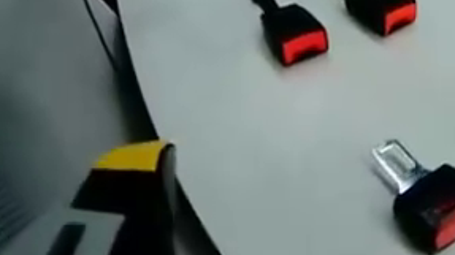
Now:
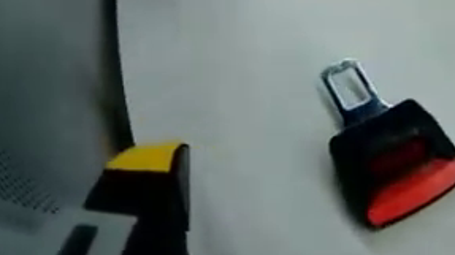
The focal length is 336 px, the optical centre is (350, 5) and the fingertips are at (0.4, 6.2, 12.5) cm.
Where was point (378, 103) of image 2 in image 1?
[421, 168]
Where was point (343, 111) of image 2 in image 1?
[392, 177]
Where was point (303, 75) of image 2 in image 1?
[351, 153]
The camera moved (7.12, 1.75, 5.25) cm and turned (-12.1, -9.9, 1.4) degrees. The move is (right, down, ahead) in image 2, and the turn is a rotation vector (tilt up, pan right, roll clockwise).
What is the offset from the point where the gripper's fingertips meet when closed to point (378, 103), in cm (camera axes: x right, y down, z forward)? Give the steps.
Match in image 1: (421, 168)
Lens distortion: noticeable, but triangulation still works here
Corrected for the turn = (421, 168) rotated by (12.1, 9.9, -1.4) degrees = (480, 91)
Parallax in x = 480 − 378 = 102 px
Pixels from centre = 480 − 350 = 130 px
Depth = (focal length × move right − pixels from centre × move ahead) ÷ parallax = (336 × 7.12 − 130 × 5.25) ÷ 102 = (2392.32 − 682.5) ÷ 102 = 1709.82 ÷ 102 = 16.8 cm
Right of the camera ≈ 1.5 cm
Down from the camera ≈ 5.1 cm
From the fingertips = (right, down, depth) − fingertips = (1.5, 5.1, 16.8) − (0.4, 6.2, 12.5) = (1.1, -1.1, 4.3) cm
If I closed now, would that point be between the fingertips? no
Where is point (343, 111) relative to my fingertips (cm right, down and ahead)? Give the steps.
Match in image 1: (392, 177)
Lens distortion: noticeable, but triangulation still works here
Corrected for the turn = (392, 177) rotated by (12.1, 9.9, -1.4) degrees = (450, 98)
Parallax in x = 450 − 343 = 107 px
Pixels from centre = 450 − 350 = 100 px
Depth = (focal length × move right − pixels from centre × move ahead) ÷ parallax = (336 × 7.12 − 100 × 5.25) ÷ 107 = (2392.32 − 525) ÷ 107 = 1867.32 ÷ 107 = 17.5 cm
Right of the camera ≈ -0.4 cm
Down from the camera ≈ 5.7 cm
From the fingertips = (right, down, depth) − fingertips = (-0.4, 5.7, 17.5) − (0.4, 6.2, 12.5) = (-0.8, -0.5, 5.0) cm
If I closed now, would that point be between the fingertips? no
